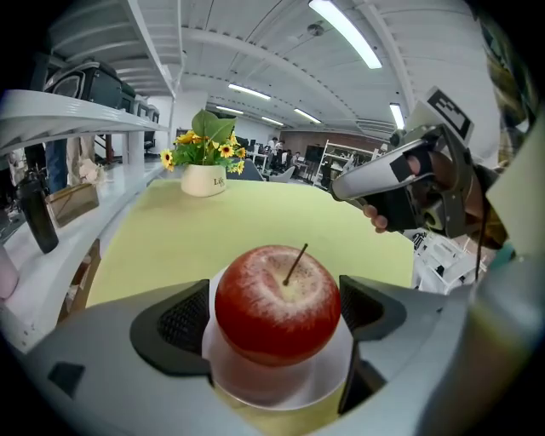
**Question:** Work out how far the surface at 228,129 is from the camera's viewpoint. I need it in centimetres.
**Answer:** 23.4 cm.

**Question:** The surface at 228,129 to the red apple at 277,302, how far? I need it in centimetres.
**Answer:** 30.8 cm.

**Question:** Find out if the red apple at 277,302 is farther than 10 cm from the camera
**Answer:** No.

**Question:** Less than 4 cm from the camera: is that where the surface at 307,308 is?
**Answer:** No.

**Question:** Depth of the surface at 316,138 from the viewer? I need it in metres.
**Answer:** 4.623 m.

